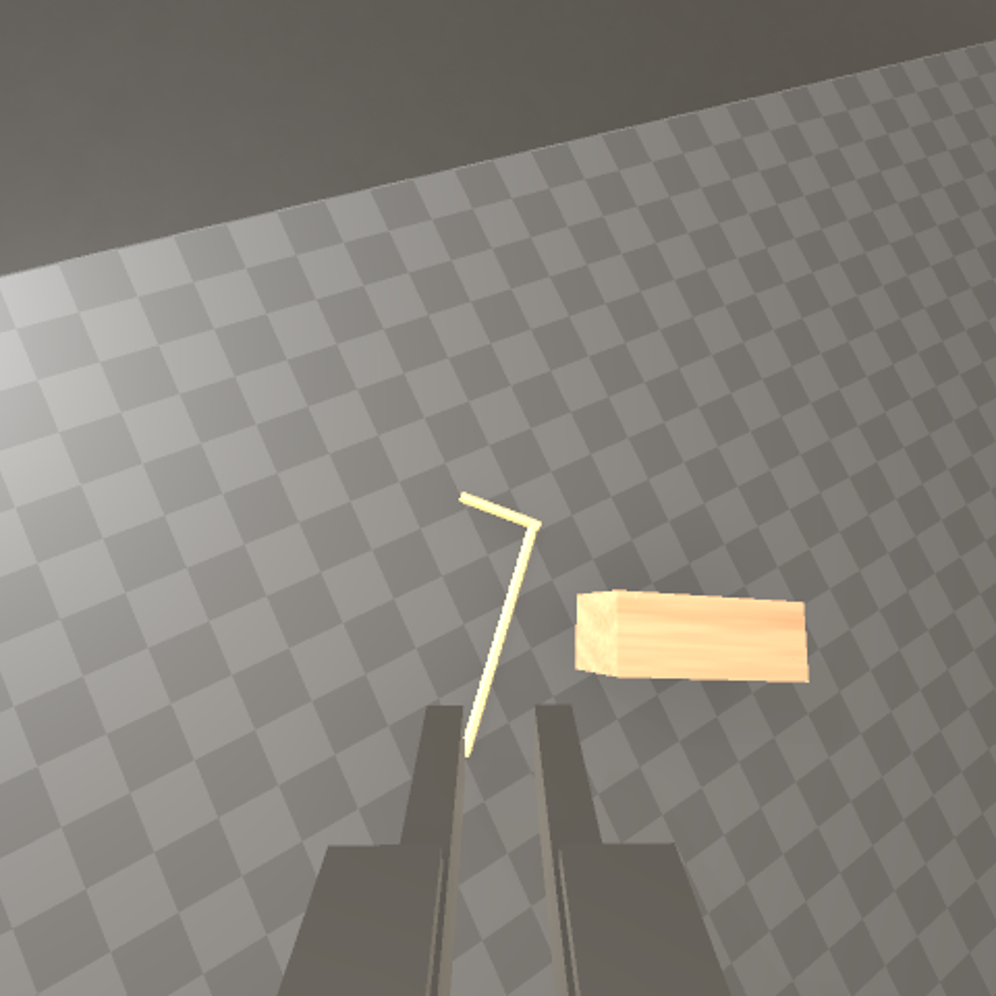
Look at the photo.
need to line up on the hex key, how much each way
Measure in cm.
0.3 cm to the right and 2.2 cm up

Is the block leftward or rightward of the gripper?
right

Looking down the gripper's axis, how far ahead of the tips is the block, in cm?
1.6 cm

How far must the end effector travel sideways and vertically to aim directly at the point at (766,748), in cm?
8.7 cm to the right and 2.8 cm down

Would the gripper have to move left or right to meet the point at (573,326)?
right

